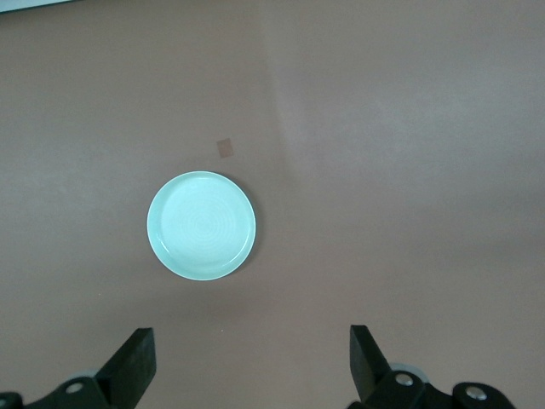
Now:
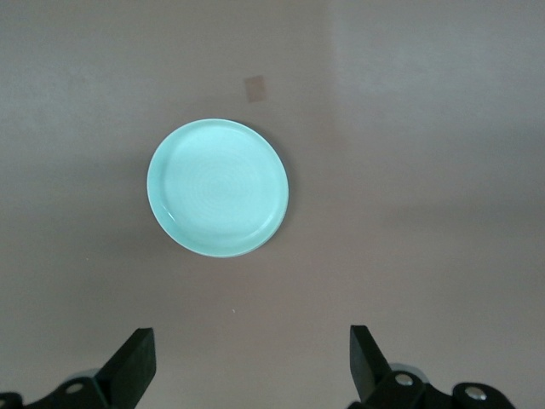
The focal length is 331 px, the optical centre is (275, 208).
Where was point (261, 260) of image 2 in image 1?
[241, 282]
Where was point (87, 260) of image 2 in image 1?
[99, 294]
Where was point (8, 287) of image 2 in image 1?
[34, 325]
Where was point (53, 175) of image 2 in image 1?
[75, 226]
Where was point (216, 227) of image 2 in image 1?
[203, 257]
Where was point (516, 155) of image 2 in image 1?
[430, 178]
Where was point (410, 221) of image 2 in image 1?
[357, 238]
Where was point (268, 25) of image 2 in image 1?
[231, 104]
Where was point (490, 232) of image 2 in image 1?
[424, 241]
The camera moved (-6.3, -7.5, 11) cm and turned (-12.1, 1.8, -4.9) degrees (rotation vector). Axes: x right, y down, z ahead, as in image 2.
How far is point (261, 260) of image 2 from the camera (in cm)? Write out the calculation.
Match in image 1: (241, 282)
Lens distortion: small
Without the rotation = (241, 282) rotated by (12.1, -1.8, 4.9) degrees = (228, 208)
Parallax in y = 208 - 260 = -52 px
Pixels from centre = 208 - 208 = 0 px
Depth = (focal length · move down - pixels from centre · move ahead) / parallax = (331 · (-7.5) - 0 · 11) / (-52) = (-2482.5 - 0) / (-52) = -2482.5 / (-52) = 47.7 cm
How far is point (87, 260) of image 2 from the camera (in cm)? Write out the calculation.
Match in image 1: (99, 294)
Lens distortion: small
Without the rotation = (99, 294) rotated by (12.1, -1.8, 4.9) degrees = (87, 208)
Parallax in y = 208 - 260 = -52 px
Pixels from centre = 208 - 208 = 0 px
Depth = (focal length · move down - pixels from centre · move ahead) / parallax = (331 · (-7.5) - 0 · 11) / (-52) = (-2482.5 - 0) / (-52) = -2482.5 / (-52) = 47.7 cm
